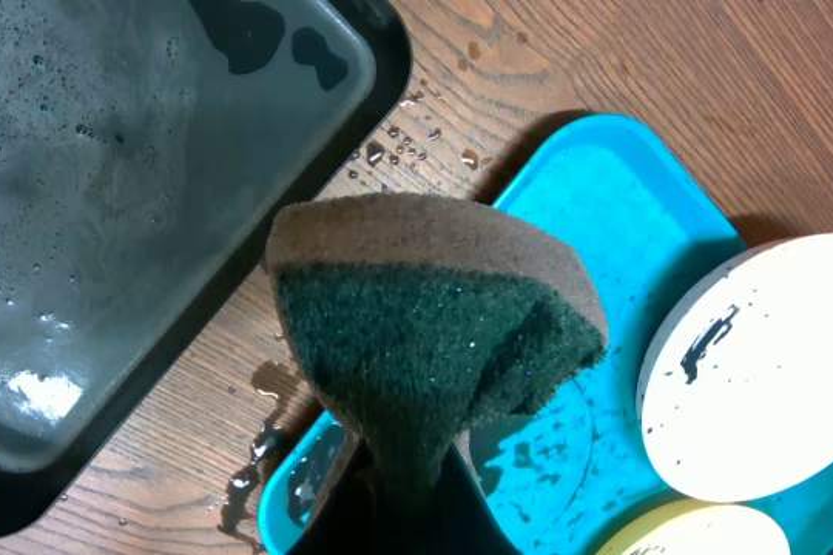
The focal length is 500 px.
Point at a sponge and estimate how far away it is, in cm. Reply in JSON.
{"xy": [440, 313], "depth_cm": 6.9}
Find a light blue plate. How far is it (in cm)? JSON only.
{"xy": [605, 190], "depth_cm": 27.3}
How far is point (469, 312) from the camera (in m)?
0.07
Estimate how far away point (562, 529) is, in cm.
33.2
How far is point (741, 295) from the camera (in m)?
0.29
